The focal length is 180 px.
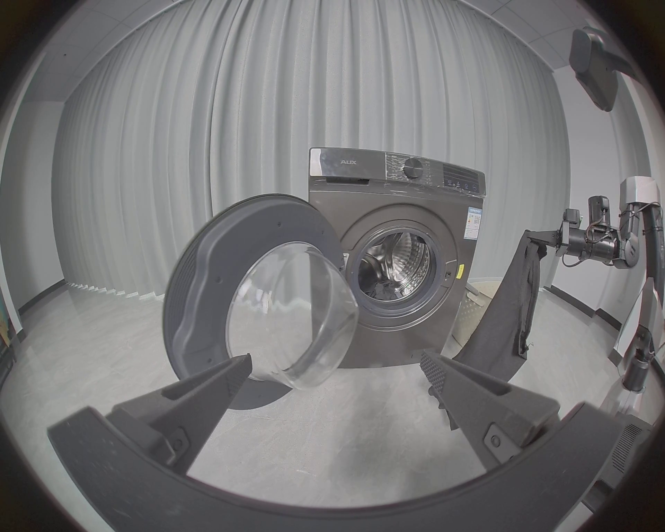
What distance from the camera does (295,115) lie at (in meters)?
0.824

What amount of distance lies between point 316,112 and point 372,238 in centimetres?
84.4

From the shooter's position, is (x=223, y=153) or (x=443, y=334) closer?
(x=443, y=334)

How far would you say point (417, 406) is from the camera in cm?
54.4

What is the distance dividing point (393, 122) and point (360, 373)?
4.474ft

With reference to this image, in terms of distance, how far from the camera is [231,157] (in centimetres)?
85.4

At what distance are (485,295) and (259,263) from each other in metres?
0.925

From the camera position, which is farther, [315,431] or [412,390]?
[412,390]

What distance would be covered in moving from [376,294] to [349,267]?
0.290 m

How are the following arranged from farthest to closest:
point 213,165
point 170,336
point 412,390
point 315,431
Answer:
point 213,165
point 412,390
point 315,431
point 170,336

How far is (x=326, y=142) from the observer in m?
0.910

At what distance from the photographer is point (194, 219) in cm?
93.9

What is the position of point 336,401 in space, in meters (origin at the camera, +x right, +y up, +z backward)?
(0.018, -0.523, -0.591)

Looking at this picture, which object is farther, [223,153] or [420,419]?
[223,153]

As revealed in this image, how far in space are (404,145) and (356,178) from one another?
2.371 feet

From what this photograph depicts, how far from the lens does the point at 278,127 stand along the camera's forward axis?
0.820 metres

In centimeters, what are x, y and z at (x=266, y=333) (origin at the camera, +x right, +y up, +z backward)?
(-10.0, -10.5, -25.9)

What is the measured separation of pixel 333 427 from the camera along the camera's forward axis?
48.9cm

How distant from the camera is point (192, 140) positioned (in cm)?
77.0

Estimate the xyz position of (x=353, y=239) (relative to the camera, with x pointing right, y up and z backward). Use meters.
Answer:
(0.067, 0.080, -0.545)

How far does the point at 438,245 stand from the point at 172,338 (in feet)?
2.313

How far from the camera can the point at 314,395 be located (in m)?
0.615

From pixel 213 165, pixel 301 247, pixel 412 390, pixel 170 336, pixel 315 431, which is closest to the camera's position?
pixel 170 336
